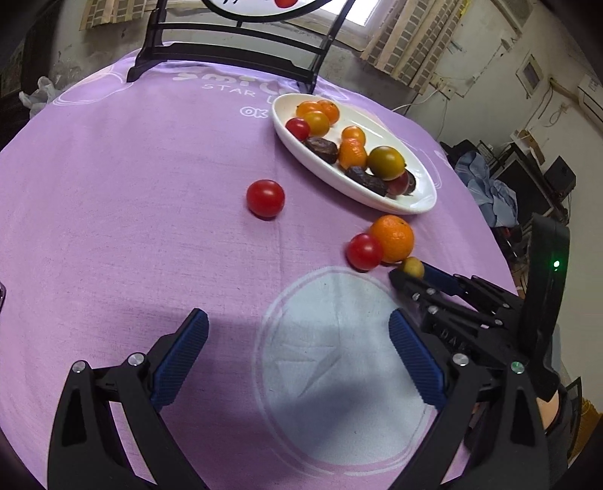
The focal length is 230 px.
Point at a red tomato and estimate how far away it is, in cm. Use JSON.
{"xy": [264, 194], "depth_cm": 17.1}
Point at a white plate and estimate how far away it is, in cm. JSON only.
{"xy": [424, 198], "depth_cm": 28.2}
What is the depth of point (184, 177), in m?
0.178
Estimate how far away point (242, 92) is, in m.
0.298
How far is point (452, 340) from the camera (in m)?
0.112
